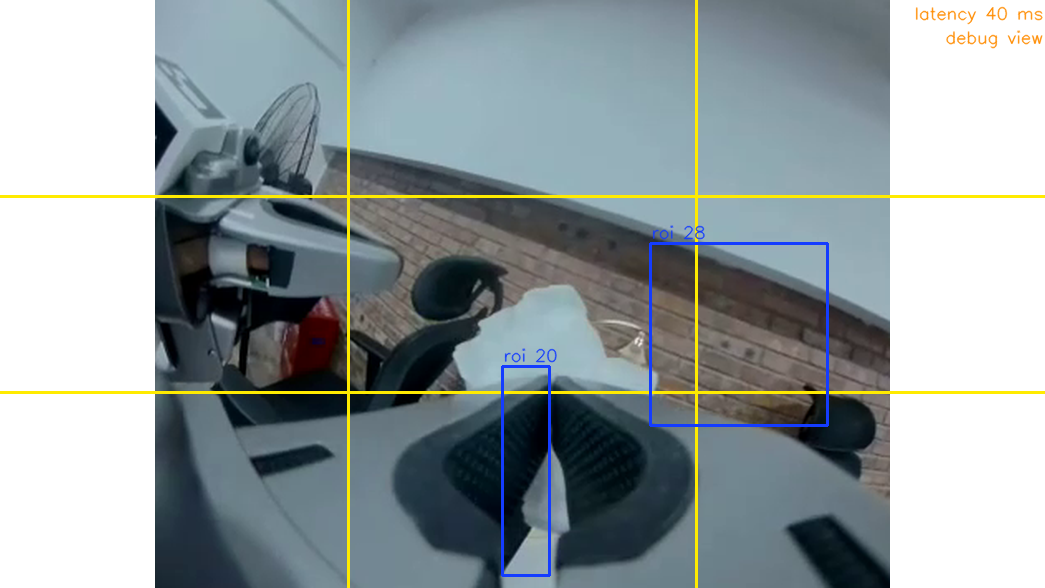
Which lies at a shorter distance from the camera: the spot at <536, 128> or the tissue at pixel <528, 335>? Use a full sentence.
Of the spot at <536, 128> and the tissue at pixel <528, 335>, nearest the camera position is the tissue at pixel <528, 335>.
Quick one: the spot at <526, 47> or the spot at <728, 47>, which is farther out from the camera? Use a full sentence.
Given the spot at <728, 47> and the spot at <526, 47>, the farther one from the lens is the spot at <526, 47>.
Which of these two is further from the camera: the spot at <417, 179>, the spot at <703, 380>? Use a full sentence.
For the spot at <417, 179> versus the spot at <703, 380>, the deeper object is the spot at <417, 179>.
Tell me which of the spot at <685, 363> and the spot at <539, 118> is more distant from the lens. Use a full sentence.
Between the spot at <685, 363> and the spot at <539, 118>, the more distant from the lens is the spot at <539, 118>.
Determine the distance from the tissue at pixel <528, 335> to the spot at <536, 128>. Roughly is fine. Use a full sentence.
The distance of the tissue at pixel <528, 335> from the spot at <536, 128> is about 92cm.
